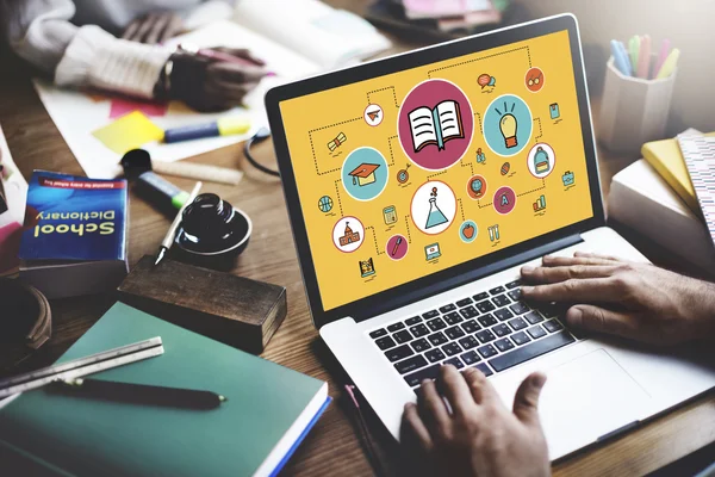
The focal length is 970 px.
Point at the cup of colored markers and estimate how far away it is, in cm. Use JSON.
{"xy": [636, 93], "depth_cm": 127.3}
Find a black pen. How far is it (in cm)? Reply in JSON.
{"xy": [141, 394], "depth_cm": 93.1}
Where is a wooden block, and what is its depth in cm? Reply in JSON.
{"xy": [207, 302], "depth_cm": 103.3}
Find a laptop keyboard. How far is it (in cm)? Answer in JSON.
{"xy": [472, 335], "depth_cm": 101.8}
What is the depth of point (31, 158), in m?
1.318
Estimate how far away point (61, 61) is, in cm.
146.7
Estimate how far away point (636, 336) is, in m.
1.011
